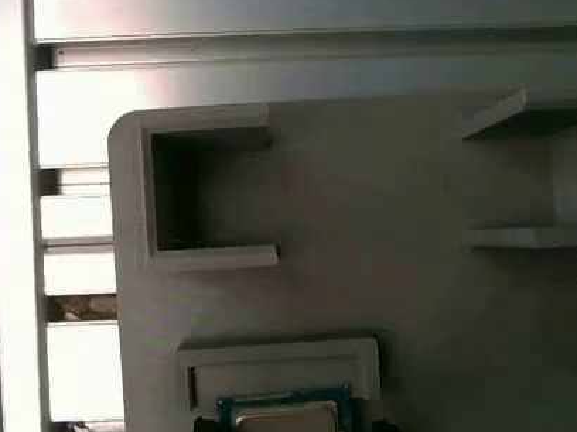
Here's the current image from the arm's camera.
Find the depth of the surface at (323,266).
A) 8 cm
B) 17 cm
C) 4 cm
B)
Find the depth of the grey fixture tray at (471,348).
A) 25 cm
B) 17 cm
C) 12 cm
B)
Find the depth of the surface at (126,178).
A) 17 cm
B) 9 cm
A)
Find the depth of the surface at (316,153).
A) 17 cm
B) 33 cm
A)
Find the depth of the surface at (168,74).
A) 8 cm
B) 77 cm
C) 18 cm
D) 37 cm
C)
Find the depth of the surface at (474,14).
A) 18 cm
B) 11 cm
C) 31 cm
A)
